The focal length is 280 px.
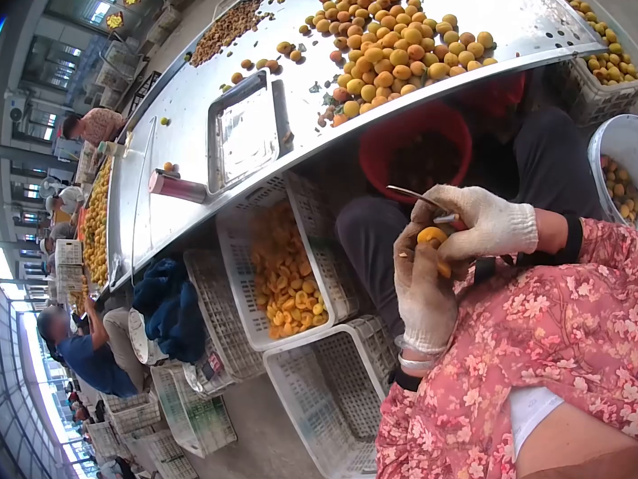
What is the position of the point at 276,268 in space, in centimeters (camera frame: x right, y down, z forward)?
(-13.8, 9.2, 89.2)

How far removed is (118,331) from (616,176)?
2384 mm

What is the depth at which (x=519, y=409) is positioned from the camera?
0.486 ft

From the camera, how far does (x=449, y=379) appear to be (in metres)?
0.23

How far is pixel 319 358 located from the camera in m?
1.00

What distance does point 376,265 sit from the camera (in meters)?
0.48

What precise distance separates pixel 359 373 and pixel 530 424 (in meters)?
0.87

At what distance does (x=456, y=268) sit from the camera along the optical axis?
0.924ft

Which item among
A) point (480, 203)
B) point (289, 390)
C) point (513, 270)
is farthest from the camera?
point (289, 390)

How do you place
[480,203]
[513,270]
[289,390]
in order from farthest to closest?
[289,390] > [513,270] > [480,203]

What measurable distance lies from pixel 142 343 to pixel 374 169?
1.50 metres

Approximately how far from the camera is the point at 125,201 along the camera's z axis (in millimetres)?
1252

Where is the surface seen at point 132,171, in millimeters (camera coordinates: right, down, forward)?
(-1052, -370, 1240)

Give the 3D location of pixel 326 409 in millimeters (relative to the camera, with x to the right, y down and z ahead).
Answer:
(3, 609, 864)

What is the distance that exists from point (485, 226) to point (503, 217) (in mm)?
22

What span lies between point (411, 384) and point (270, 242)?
845 mm

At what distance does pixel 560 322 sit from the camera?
16.7 centimetres

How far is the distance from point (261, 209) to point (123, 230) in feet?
3.07

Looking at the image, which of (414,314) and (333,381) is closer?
(414,314)

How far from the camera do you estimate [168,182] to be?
0.71m

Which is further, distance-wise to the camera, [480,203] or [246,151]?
[246,151]

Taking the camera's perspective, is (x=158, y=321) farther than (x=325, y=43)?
Yes

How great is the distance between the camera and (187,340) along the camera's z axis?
814 mm
